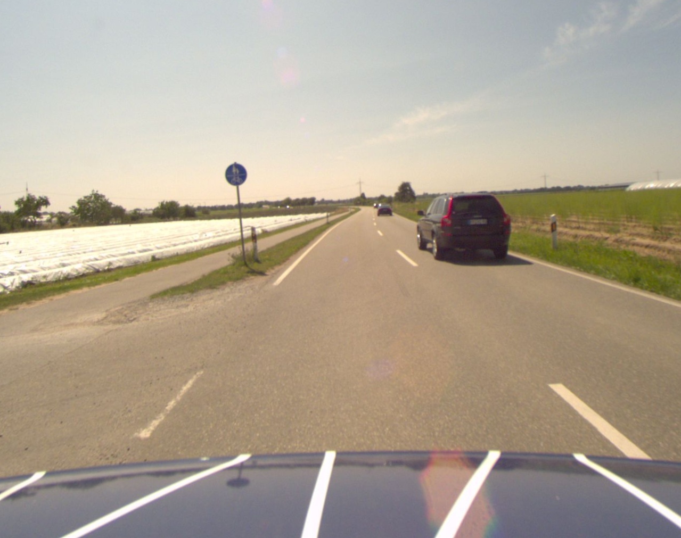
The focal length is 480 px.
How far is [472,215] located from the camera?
32.7ft

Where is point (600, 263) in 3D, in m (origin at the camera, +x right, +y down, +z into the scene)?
(5.93, -0.16, 11.26)

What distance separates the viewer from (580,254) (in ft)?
44.1

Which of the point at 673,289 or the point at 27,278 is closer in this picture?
the point at 673,289

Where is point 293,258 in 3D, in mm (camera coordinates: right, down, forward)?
(-1517, -354, 15384)

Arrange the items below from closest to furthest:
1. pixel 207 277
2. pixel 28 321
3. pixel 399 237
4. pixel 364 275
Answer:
pixel 28 321, pixel 364 275, pixel 207 277, pixel 399 237

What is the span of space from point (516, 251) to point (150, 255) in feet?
58.6

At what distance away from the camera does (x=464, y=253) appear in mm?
10013

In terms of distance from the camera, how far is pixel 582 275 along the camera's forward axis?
33.4 feet

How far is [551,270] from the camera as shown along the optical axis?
1135cm

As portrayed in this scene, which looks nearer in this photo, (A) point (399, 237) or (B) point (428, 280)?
(B) point (428, 280)

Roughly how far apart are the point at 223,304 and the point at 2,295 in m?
8.35

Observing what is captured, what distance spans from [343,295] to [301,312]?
151 centimetres

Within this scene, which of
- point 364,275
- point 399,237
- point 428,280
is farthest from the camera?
point 399,237

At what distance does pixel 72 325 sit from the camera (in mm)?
8039

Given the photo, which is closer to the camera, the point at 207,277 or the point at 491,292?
the point at 491,292

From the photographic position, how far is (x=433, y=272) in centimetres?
1162

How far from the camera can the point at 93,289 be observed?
41.1 feet

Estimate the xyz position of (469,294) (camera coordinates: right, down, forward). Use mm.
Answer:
(2308, 418, 8854)

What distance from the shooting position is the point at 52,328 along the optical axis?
7951mm

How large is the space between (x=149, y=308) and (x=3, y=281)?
10.6 metres

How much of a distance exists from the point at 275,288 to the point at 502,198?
202 inches

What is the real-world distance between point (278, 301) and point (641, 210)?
1999 cm
